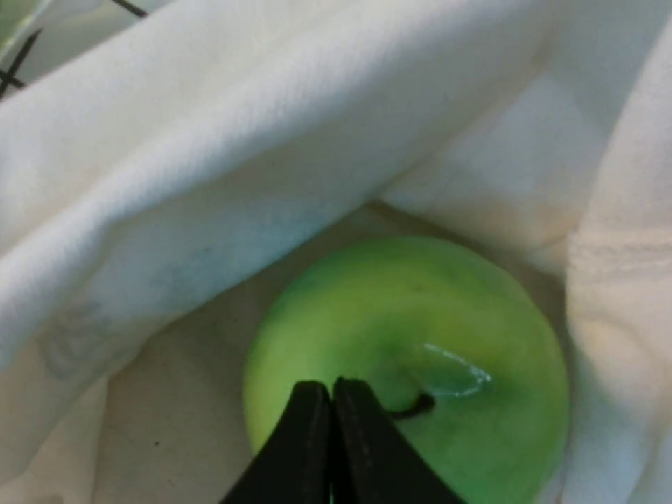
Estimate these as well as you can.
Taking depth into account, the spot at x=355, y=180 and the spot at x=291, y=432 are 71 millimeters apart.
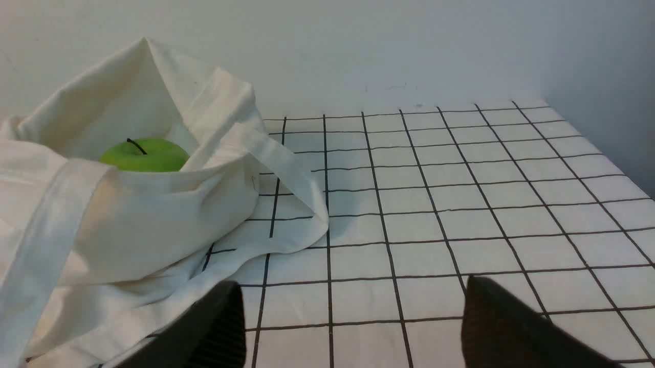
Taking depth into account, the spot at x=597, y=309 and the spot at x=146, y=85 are 404 millimeters apart.
